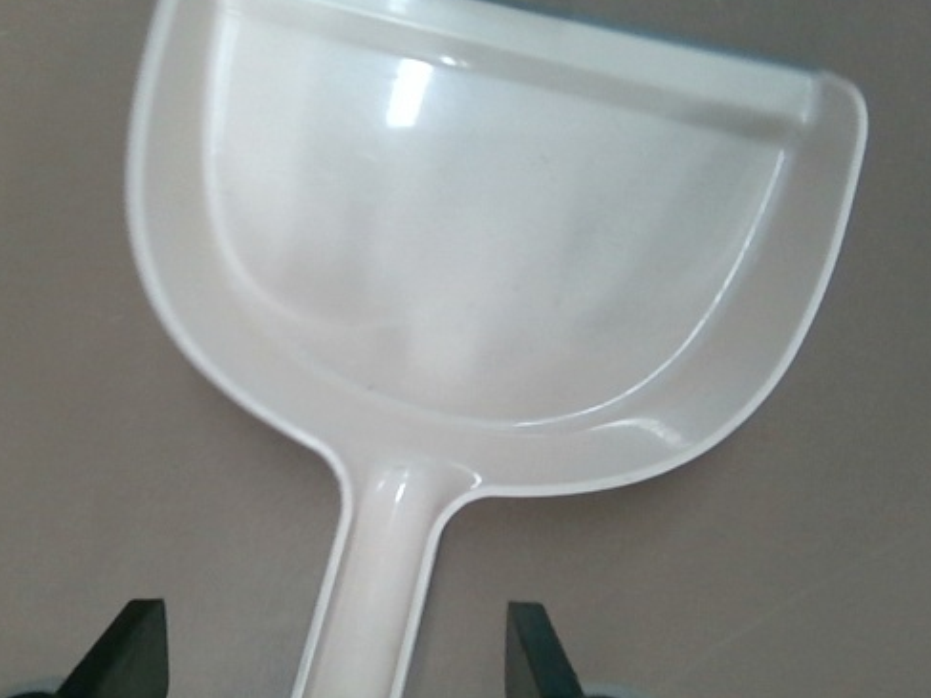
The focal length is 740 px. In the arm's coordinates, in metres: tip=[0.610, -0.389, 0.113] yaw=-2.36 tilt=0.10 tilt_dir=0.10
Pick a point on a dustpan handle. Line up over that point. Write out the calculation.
Dustpan handle: pixel (394, 513)
Where the gripper would land: (368, 559)
Gap right in the image ~ 0.009 m
Gap up in the image ~ 0.015 m
Image right, in the arm's axes = (cos(yaw), sin(yaw)) = (cos(-2.36), sin(-2.36)) = (-0.710, -0.704)
Image up, in the arm's axes = (-sin(yaw), cos(yaw)) = (0.704, -0.710)
Move = gap right * image right + gap up * image up = 0.009 * (-0.710, -0.704) + 0.015 * (0.704, -0.710) = (0.004, -0.017) m
Target = tip + move = (0.610, -0.389) + (0.004, -0.017) = (0.614, -0.406) m
Distance to move = sqrt(0.004**2 + (-0.017)**2) = 0.017 m
Already lined up (within 0.02 m)? 0.017 < 0.02, so yes
